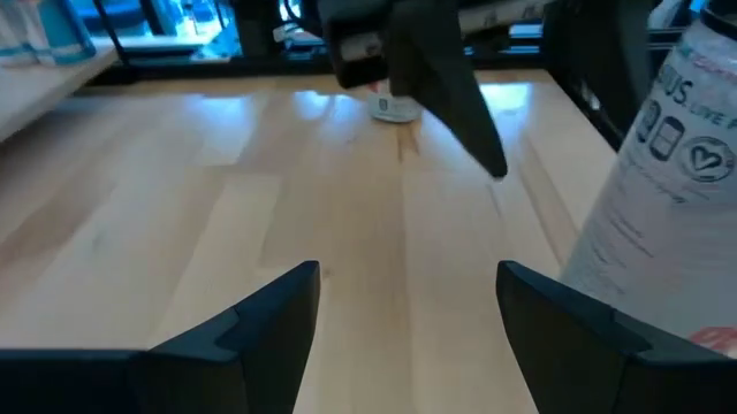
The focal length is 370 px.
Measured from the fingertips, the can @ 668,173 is 7 cm away.
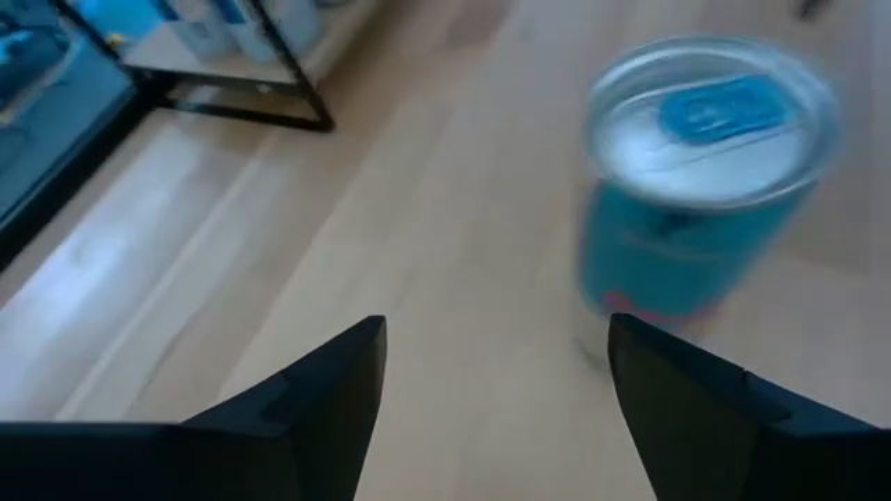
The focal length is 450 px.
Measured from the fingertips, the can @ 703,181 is 6 cm away.
